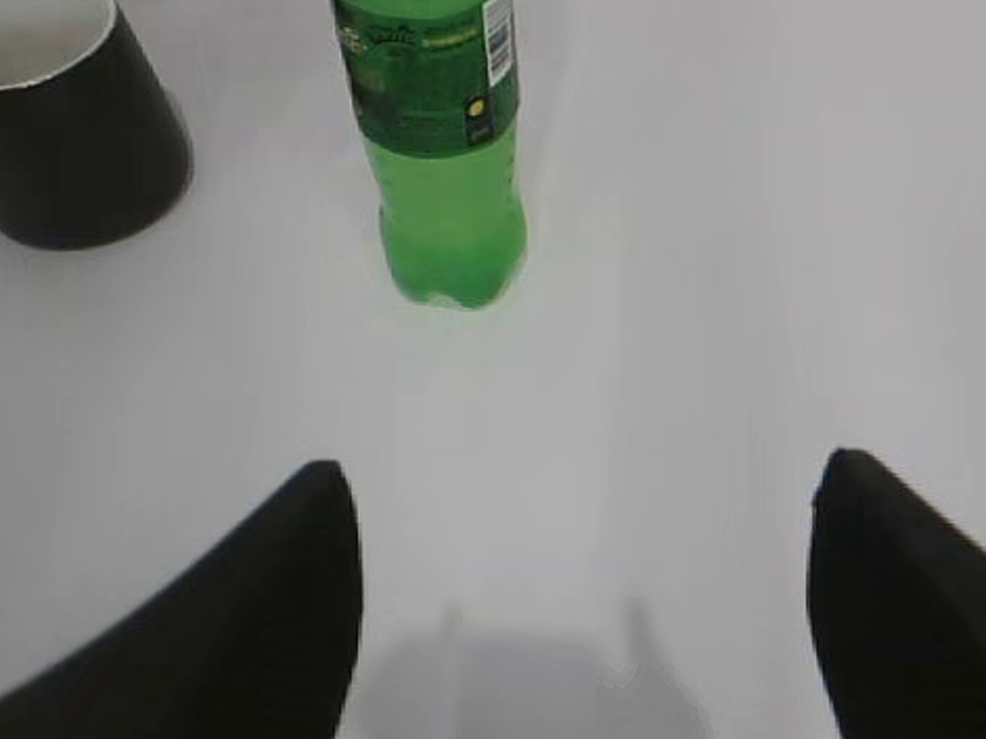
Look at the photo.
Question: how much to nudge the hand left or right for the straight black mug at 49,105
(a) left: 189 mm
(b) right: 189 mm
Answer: a

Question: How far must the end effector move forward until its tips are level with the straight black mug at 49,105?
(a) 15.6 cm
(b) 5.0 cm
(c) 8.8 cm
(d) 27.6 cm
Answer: d

